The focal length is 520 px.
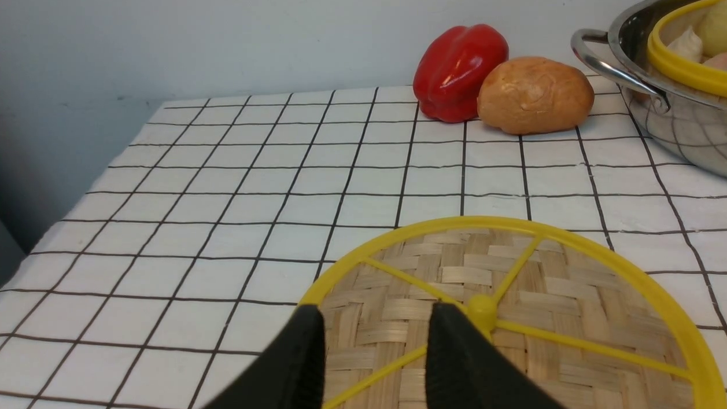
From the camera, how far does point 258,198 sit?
446mm

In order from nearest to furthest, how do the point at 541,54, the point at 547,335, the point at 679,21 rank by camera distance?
the point at 547,335, the point at 679,21, the point at 541,54

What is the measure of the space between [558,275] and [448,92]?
235 millimetres

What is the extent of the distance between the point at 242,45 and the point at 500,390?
1.843 ft

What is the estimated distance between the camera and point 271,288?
35.6 centimetres

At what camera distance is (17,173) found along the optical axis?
0.756 m

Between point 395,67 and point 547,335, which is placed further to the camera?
point 395,67

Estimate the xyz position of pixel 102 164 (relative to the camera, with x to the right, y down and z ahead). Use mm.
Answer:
(-358, -55, 722)

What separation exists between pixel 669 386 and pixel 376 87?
1.420ft

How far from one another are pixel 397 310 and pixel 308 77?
1.264 feet

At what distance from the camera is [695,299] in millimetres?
299

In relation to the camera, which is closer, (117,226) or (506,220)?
(506,220)

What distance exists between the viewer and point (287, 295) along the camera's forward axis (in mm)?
347

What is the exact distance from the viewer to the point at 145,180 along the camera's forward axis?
494mm

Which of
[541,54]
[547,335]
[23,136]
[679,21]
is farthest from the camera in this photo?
[23,136]

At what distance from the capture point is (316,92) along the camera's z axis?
0.595 m

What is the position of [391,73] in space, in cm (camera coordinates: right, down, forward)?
(3.1, -14.5, 57.7)

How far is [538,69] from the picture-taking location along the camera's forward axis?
1.403 ft

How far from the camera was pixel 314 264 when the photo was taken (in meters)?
0.368

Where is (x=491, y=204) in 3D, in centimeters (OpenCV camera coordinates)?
(9.7, 0.0, 39.5)

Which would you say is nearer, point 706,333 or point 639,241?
point 706,333

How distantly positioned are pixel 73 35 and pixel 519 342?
23.32 inches

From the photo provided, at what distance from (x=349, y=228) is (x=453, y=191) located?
0.294 feet
